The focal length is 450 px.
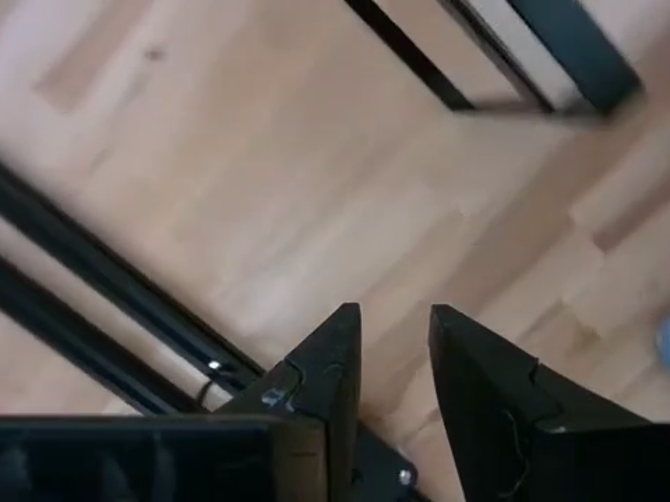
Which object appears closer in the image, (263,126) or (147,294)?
(263,126)

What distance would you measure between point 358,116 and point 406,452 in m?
0.250

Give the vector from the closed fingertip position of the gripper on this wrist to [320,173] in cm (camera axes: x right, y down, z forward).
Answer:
(-2.4, -6.9, 18.0)

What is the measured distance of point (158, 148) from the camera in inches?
11.35

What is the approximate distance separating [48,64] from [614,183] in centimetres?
35.9

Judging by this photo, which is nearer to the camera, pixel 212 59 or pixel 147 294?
pixel 212 59

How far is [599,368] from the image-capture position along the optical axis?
1.048 ft

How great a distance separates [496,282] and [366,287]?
3.50 inches

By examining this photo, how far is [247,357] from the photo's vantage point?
0.326 metres

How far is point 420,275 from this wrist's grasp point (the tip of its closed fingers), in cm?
20.0

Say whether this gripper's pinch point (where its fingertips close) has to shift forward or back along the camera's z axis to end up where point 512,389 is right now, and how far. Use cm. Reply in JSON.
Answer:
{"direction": "back", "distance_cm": 4.4}

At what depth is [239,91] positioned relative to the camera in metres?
0.277

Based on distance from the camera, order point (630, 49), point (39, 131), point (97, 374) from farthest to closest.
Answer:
1. point (97, 374)
2. point (39, 131)
3. point (630, 49)

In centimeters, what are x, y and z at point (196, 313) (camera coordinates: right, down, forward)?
(-9.6, 4.3, 31.8)

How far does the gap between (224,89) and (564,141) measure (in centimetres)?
21.3

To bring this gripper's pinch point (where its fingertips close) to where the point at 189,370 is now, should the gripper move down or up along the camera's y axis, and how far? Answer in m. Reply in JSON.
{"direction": "down", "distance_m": 0.064}

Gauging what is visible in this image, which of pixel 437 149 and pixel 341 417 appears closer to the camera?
pixel 341 417

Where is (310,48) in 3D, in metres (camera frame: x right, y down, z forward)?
(-0.014, -0.120, 0.269)

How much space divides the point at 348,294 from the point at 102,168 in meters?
0.179

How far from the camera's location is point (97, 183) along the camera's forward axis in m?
0.296

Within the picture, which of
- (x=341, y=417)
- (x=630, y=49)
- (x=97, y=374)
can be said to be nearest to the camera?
(x=341, y=417)

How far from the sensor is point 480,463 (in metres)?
0.073

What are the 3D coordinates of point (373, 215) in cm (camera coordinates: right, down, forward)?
(2.5, -2.3, 29.5)

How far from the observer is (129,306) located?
312mm

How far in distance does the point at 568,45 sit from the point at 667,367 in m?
0.318

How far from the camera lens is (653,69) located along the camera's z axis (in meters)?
0.263

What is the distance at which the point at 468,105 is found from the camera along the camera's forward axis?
27.3cm
